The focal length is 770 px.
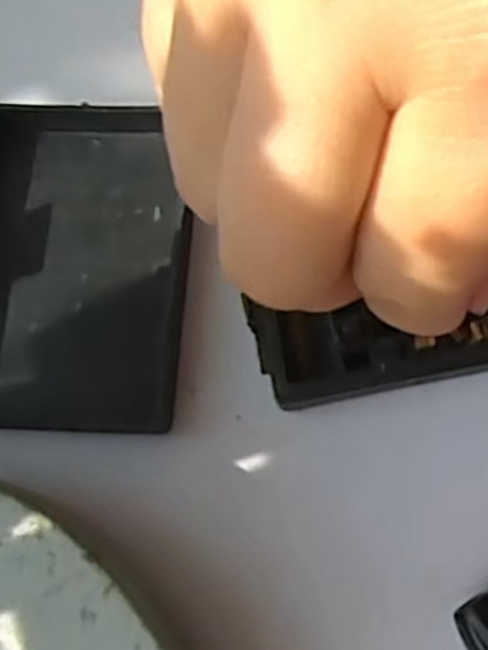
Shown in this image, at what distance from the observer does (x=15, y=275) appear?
7.47 inches

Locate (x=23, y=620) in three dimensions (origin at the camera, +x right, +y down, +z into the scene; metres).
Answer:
(-0.040, 0.053, 0.139)

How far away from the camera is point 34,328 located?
18.4 cm

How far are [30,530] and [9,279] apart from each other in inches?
2.70

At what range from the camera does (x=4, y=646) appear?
0.138m

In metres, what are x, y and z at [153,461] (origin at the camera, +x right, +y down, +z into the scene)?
(-0.020, 0.031, 0.172)

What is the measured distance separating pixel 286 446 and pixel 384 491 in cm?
2.4

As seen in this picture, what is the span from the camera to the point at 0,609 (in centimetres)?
14.0

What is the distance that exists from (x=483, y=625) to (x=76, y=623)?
0.249 ft

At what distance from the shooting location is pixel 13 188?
0.197 m

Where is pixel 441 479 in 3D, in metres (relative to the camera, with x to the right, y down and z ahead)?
(0.043, 0.034, 0.163)

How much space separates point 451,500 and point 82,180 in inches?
4.65

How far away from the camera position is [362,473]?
6.56 inches

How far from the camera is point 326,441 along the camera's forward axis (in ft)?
0.557

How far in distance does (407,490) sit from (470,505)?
14 mm

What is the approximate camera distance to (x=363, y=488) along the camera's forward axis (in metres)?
0.165

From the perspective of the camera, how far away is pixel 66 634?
137 millimetres
